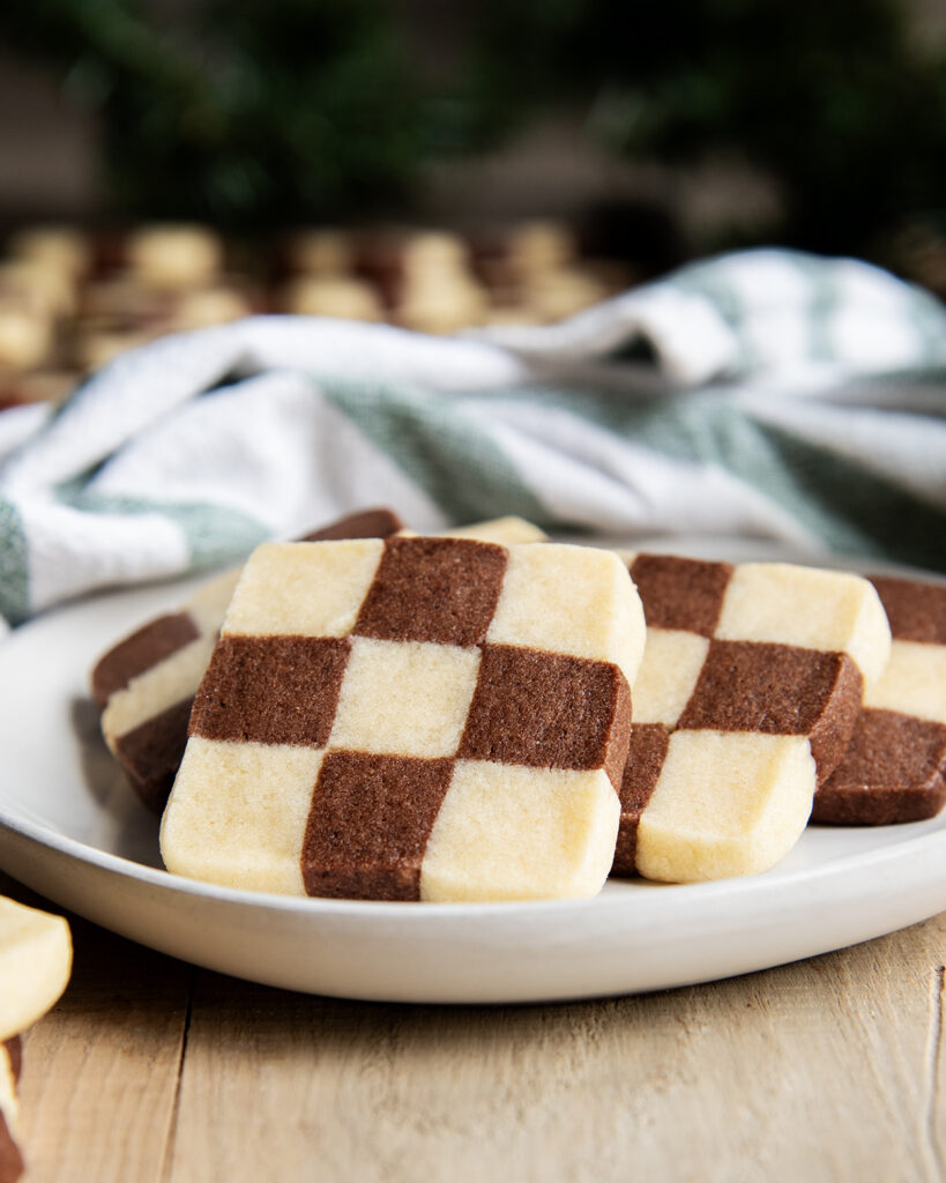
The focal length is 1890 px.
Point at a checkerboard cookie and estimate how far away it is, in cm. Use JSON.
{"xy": [412, 722], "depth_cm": 21.6}
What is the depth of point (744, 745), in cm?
21.7
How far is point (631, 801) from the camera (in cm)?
21.3
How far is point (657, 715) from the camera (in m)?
0.225
